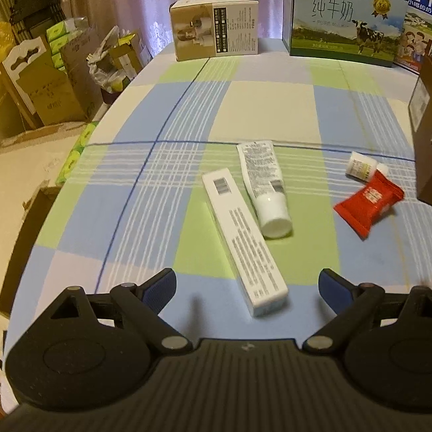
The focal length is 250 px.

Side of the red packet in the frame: right.
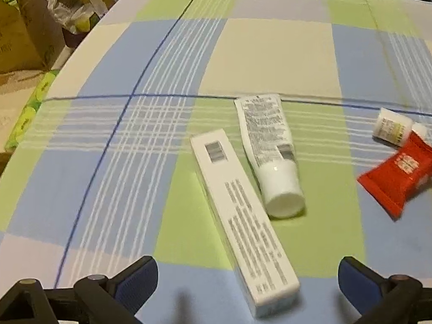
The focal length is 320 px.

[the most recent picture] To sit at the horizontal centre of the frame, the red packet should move left.
